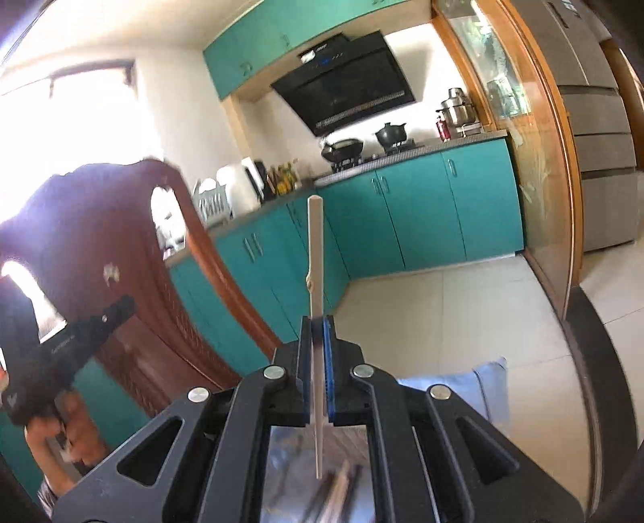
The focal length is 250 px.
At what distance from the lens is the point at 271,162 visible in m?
2.05

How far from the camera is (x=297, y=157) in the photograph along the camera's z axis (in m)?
2.08

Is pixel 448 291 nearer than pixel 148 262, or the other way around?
pixel 148 262

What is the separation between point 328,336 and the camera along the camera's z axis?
0.11 meters

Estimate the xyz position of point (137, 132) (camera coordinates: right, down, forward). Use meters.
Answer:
(-1.182, -0.840, 1.122)

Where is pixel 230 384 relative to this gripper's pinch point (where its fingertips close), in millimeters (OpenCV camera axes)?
(-151, 171, 232)

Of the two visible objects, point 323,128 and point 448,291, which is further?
point 323,128

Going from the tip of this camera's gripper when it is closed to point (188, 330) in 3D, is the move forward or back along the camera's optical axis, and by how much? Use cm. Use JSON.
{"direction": "forward", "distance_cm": 21.1}

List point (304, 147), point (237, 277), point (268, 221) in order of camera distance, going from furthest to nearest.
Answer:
point (304, 147), point (268, 221), point (237, 277)

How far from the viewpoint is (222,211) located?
1.04 m

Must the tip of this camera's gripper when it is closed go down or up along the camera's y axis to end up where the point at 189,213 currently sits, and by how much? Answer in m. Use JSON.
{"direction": "up", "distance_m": 0.123}

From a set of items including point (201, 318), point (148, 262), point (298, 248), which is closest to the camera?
point (148, 262)

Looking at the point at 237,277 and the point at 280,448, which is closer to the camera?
the point at 280,448

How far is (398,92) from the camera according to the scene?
1.44 metres

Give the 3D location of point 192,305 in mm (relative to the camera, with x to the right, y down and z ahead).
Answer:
(-435, 153, 768)

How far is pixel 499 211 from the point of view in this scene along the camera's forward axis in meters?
1.17

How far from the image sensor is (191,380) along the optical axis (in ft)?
1.02

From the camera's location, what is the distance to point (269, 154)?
2.04 metres

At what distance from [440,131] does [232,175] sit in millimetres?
1463

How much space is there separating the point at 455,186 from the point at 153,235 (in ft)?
4.74

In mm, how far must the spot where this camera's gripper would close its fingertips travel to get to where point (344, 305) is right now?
1516

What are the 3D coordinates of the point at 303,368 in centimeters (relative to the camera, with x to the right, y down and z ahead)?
(-0.6, 4.0, 8.6)

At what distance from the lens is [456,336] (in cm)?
97.1

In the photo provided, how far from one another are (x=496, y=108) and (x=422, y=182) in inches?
28.89

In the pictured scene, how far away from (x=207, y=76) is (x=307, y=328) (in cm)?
235.5

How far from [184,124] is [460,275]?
6.921 feet

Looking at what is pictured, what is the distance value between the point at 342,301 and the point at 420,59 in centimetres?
196.5
